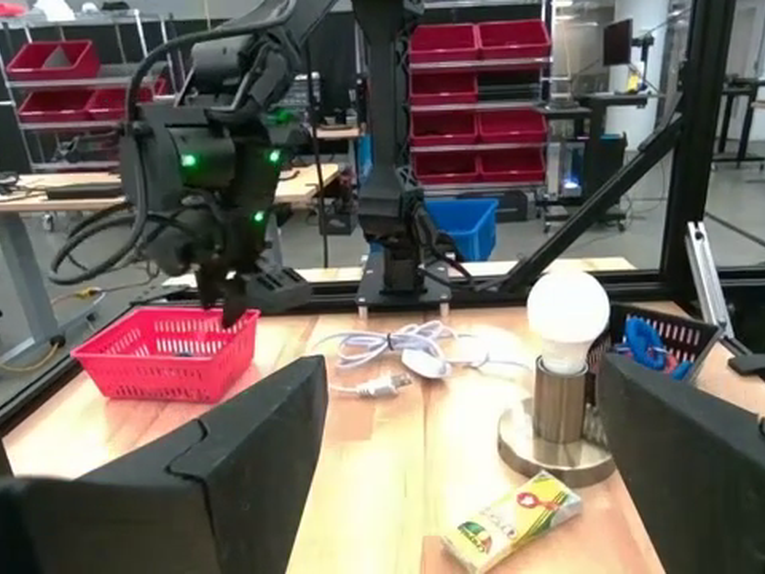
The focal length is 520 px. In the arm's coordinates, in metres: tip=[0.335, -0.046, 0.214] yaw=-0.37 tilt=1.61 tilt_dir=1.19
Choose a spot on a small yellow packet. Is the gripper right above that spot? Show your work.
Small yellow packet: at (539, 504)
Going straight down, the gripper lands: below the image
Gap right in the image ≈ 0.059 m
Gap up in the image ≈ 0.187 m
Image right, in the arm's axes = (cos(yaw), sin(yaw)) = (cos(-0.37), sin(-0.37)) = (0.932, -0.362)
Image up, in the arm's axes = (-sin(yaw), cos(yaw)) = (0.362, 0.932)
Move = gap right · image right + gap up · image up = 0.059 · (0.932, -0.362) + 0.187 · (0.362, 0.932) = (0.123, 0.153) m
Goal = tip + move = (0.335, -0.046) + (0.123, 0.153) = (0.458, 0.107) m
Distance to move = √(0.123² + 0.153²) = 0.196 m
Lined up (within 0.02 m)? 0.196 ≥ 0.02, so no
